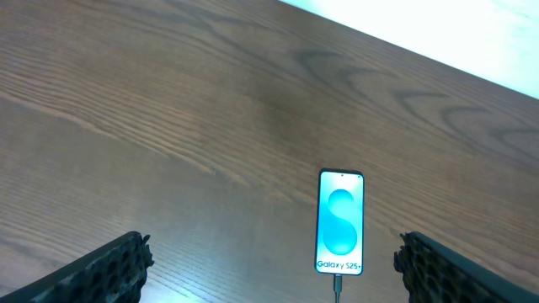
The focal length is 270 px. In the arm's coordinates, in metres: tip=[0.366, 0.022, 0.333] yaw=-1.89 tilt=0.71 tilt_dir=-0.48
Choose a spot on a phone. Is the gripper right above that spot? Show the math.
Phone: pixel (341, 183)
Going straight down, the gripper lands at: (241, 226)
Error right in the image: about 0.161 m
Error up in the image: about 0.069 m
Image right, in the arm's axes = (cos(yaw), sin(yaw)) = (cos(-1.89), sin(-1.89)) = (-0.314, -0.949)
Image up, in the arm's axes = (-sin(yaw), cos(yaw)) = (0.949, -0.314)
Move = error right * image right + error up * image up = 0.161 * (-0.314, -0.949) + 0.069 * (0.949, -0.314) = (0.015, -0.174) m
Goal = tip + move = (0.366, 0.022) + (0.015, -0.174) = (0.381, -0.152) m
Distance to move = sqrt(0.015^2 + (-0.174)^2) = 0.175 m
Lined up (within 0.02 m)? 0.175 >= 0.02, so no
